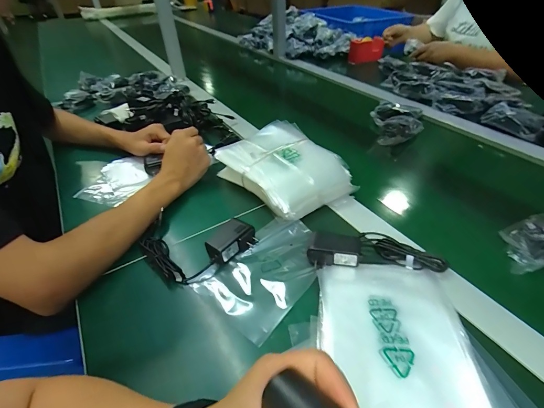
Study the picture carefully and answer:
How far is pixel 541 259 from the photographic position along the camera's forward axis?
1.327ft

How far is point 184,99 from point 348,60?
0.786 m

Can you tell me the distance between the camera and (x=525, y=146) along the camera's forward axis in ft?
2.194

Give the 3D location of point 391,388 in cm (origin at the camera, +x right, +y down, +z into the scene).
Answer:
(11.4, 17.7, 28.4)

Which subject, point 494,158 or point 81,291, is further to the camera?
point 494,158

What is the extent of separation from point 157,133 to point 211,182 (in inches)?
6.20

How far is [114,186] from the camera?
592 mm

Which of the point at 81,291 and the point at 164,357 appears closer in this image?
the point at 164,357

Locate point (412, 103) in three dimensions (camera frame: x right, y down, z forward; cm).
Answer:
(41.4, -29.8, 87.5)

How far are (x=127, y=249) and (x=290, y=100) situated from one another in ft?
4.182

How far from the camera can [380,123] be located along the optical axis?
72.0 centimetres

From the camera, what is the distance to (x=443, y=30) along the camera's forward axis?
1.256 meters

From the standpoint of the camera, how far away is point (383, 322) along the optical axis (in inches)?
13.05

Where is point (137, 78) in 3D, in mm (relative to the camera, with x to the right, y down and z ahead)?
(-465, -435, 1024)

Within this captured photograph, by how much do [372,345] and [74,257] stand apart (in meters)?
0.380

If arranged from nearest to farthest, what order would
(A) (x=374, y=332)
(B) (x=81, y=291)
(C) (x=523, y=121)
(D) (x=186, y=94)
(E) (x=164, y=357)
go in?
(A) (x=374, y=332), (E) (x=164, y=357), (B) (x=81, y=291), (C) (x=523, y=121), (D) (x=186, y=94)

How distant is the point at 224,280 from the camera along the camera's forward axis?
0.420 meters

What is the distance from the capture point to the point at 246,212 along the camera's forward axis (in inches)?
20.57

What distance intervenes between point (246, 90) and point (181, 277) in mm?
1194

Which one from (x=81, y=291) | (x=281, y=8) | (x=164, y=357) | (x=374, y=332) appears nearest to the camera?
(x=374, y=332)

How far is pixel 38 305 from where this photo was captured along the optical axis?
0.366m

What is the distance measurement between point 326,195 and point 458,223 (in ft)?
1.426

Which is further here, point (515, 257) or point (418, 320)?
point (515, 257)
